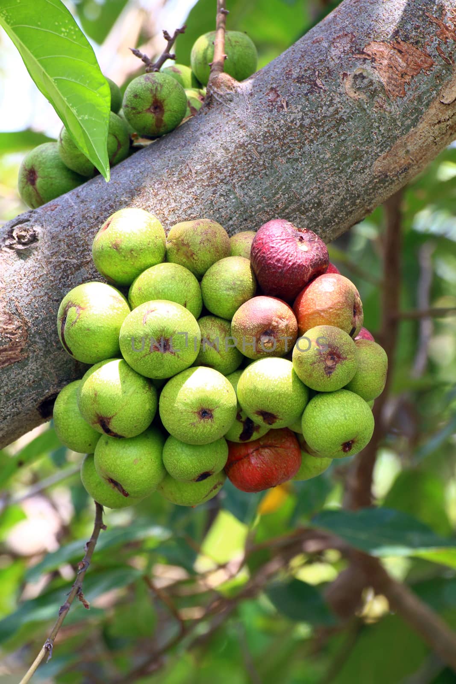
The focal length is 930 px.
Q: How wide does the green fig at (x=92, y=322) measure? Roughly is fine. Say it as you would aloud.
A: Four centimetres
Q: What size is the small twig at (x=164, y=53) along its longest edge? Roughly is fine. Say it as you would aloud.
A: Three centimetres
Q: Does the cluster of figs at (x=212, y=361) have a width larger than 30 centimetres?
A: No
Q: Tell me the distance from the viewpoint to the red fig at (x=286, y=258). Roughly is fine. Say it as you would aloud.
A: Forty-one centimetres
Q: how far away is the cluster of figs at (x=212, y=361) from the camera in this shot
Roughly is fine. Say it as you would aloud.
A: Forty-two centimetres
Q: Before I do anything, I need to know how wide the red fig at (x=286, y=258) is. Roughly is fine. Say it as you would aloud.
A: Four centimetres
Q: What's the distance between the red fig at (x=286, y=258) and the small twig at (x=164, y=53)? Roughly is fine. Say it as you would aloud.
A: Sixteen centimetres
